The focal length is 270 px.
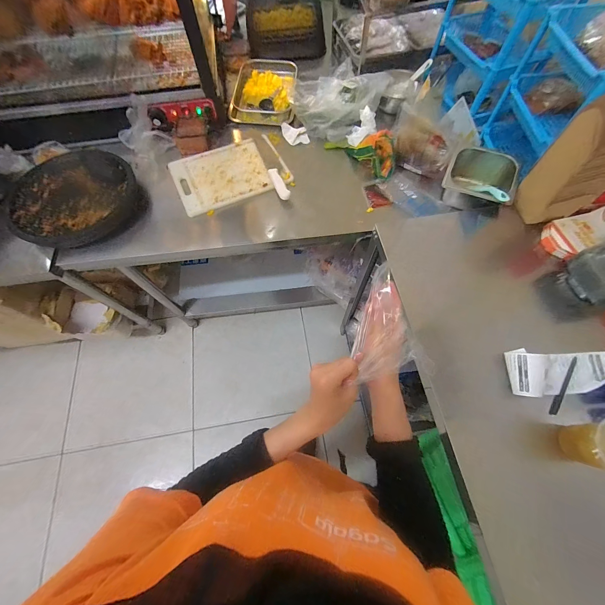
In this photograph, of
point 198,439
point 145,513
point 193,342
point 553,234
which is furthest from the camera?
point 193,342

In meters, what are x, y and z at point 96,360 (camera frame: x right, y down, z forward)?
(-1.089, 0.305, 1.438)

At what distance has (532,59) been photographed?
72.9cm

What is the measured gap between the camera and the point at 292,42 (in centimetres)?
127.9

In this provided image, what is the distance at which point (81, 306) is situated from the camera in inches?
50.45

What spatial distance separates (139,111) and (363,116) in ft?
2.31

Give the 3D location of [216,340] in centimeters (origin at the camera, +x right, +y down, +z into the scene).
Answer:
(-46.9, 20.4, 147.6)

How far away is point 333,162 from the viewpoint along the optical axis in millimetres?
923

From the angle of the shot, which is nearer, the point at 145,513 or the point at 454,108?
the point at 145,513

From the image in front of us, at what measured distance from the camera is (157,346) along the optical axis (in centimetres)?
146.5

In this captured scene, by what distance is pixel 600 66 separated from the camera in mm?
567

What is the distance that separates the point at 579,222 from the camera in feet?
2.20

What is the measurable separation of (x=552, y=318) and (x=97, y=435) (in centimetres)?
186.4

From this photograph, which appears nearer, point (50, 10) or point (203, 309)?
point (50, 10)

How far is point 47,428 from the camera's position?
1430 mm

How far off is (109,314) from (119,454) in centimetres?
67.8

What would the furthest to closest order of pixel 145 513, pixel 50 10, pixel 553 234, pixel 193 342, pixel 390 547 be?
pixel 193 342 → pixel 50 10 → pixel 553 234 → pixel 145 513 → pixel 390 547

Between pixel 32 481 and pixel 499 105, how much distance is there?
7.930ft

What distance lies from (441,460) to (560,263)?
0.55 meters

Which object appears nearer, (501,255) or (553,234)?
(553,234)

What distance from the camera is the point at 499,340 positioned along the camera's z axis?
2.570 ft

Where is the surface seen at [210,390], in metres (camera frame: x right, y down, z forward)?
(-0.466, 0.449, 1.381)

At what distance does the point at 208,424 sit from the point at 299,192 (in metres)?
1.14
